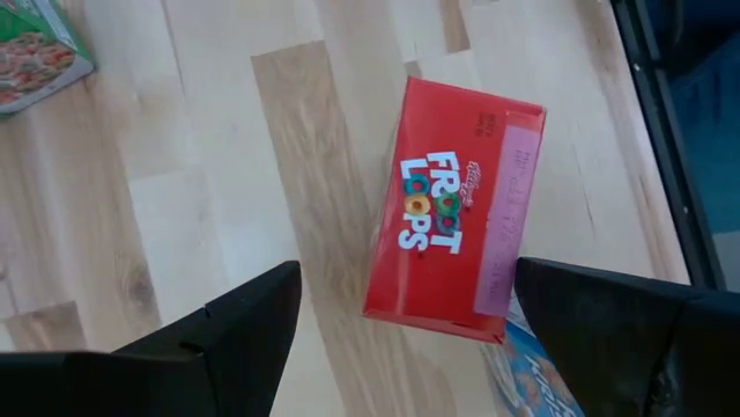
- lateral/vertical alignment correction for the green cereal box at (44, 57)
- 183 millimeters left and 65 millimeters up, then it's aligned.
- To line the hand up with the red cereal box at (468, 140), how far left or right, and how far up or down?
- The move is 18 millimeters right and 37 millimeters up.
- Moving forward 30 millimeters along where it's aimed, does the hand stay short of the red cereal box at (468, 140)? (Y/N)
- N
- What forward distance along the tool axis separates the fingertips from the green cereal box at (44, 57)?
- It's 113 millimeters.
